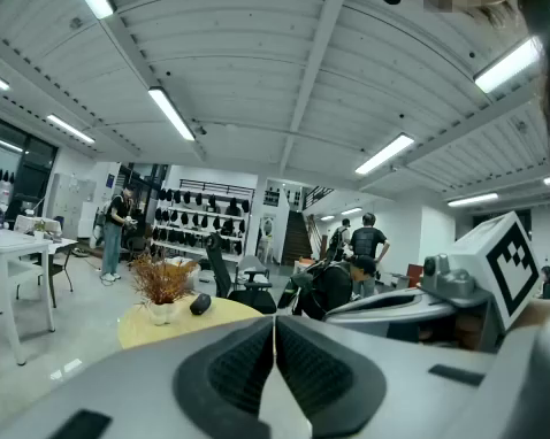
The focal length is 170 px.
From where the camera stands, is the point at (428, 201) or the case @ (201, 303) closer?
Between the case @ (201, 303) and the point at (428, 201), the nearer to the camera turns out to be the case @ (201, 303).

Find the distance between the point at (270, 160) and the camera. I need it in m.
The point at (270, 160) appears at a camera distance of 3.889m.

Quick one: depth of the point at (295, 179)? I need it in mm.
From where the picture was taken, the point at (295, 179) is about 4052mm away.

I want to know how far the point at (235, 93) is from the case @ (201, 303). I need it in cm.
A straight line from the point at (235, 93) to the case @ (201, 303) would be 245.7cm long.

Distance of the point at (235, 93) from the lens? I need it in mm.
The point at (235, 93) has a depth from the camera of 2008mm.

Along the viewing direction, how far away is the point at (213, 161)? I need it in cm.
The range from the camera to the point at (213, 161) is 404.8cm.

